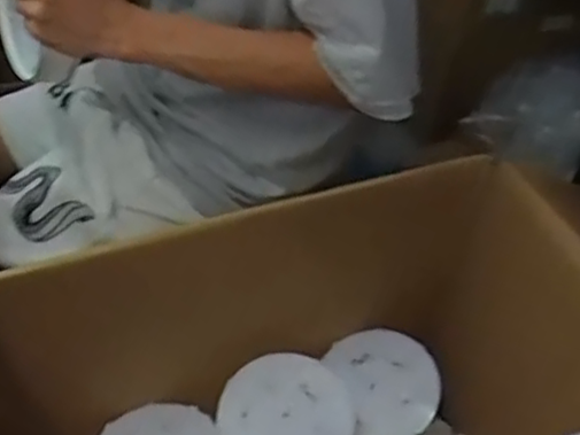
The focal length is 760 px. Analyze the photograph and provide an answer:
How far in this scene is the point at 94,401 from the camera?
0.79 metres

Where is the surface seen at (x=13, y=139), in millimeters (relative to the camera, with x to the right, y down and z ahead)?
(-350, -99, 921)

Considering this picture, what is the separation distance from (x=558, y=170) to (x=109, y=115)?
1011 millimetres

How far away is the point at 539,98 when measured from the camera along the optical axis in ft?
5.45

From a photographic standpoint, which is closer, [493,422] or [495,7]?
[493,422]

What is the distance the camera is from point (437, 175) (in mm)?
714

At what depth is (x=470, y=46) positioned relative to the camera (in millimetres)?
1685

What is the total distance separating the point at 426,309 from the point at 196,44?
0.36 metres

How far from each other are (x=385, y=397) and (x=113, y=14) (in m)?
0.48

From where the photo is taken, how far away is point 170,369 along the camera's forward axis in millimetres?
818

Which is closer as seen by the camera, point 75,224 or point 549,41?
point 75,224

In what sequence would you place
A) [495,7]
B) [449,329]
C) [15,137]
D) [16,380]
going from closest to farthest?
[16,380]
[449,329]
[15,137]
[495,7]

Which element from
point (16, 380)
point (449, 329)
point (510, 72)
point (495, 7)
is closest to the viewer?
point (16, 380)

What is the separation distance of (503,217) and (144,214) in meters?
0.35

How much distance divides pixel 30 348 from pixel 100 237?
5.46 inches

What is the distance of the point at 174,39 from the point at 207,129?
14.4 centimetres

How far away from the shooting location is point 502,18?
5.223 ft

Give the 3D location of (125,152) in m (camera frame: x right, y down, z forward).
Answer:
(-0.176, -0.070, 0.796)

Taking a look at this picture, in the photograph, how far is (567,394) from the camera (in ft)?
2.66

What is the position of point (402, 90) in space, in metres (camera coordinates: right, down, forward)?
(0.091, -0.105, 0.639)

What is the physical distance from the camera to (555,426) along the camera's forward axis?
825 mm

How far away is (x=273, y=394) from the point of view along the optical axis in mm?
777
